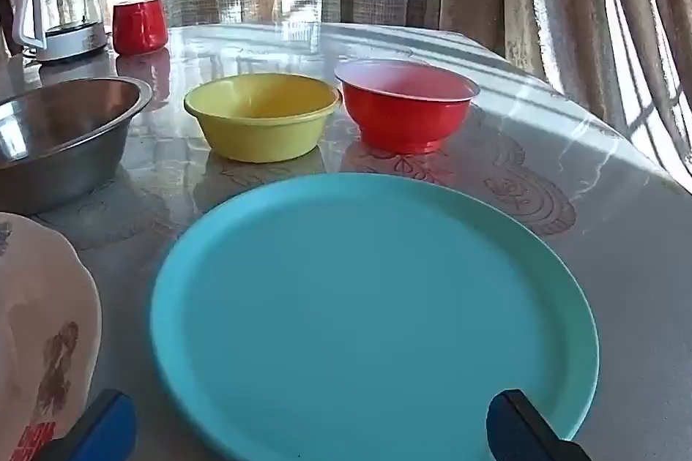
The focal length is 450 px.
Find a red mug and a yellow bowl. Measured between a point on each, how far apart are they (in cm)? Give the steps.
Red mug: pixel (140, 22), depth ≈ 57.7 cm
Yellow bowl: pixel (274, 124), depth ≈ 27.7 cm
Gap across the image ≈ 36.3 cm
Depth gap = 57.7 − 27.7 = 30.0 cm
Distance = √(gap across the image² + depth gap²) = √(36.3² + 30.0²) = 47.1 cm
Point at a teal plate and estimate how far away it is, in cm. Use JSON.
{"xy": [340, 325], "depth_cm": 19.4}
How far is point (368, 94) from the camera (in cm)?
29.9
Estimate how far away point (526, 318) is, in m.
0.199
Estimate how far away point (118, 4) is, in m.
0.570
